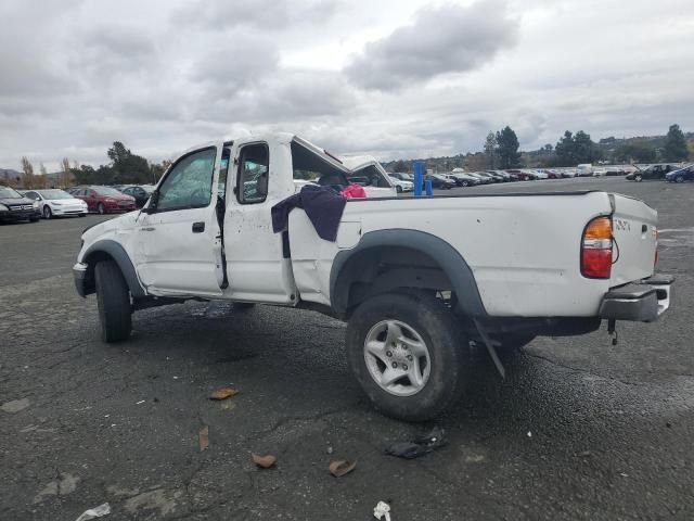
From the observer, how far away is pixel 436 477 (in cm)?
283

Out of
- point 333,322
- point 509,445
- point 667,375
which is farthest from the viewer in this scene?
point 333,322

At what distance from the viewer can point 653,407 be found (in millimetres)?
3551

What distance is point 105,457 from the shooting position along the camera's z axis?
3178mm

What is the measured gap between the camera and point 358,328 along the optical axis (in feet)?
11.7

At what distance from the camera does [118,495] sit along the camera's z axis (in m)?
2.79

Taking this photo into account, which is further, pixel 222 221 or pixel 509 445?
pixel 222 221

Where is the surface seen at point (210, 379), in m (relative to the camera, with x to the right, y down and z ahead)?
(-1.14, 0.99, 4.39)

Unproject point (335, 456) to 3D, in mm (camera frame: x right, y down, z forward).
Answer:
(-67, 1151, 3088)

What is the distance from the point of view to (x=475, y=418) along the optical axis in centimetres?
349

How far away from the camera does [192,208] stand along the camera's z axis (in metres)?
4.73

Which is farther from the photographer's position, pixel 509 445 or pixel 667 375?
pixel 667 375

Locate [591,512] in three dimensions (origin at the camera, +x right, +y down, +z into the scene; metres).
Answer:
(1.15, 1.19, 2.48)

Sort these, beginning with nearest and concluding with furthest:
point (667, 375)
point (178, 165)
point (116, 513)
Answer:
1. point (116, 513)
2. point (667, 375)
3. point (178, 165)

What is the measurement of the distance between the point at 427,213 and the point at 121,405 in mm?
2671

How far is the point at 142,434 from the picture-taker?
136 inches

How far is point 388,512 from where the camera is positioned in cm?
254

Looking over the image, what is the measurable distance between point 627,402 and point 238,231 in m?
3.16

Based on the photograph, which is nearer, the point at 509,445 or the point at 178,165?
the point at 509,445

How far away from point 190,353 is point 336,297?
2132mm

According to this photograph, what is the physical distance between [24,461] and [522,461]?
2.94m

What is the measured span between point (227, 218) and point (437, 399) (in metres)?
2.28

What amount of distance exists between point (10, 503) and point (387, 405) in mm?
2175
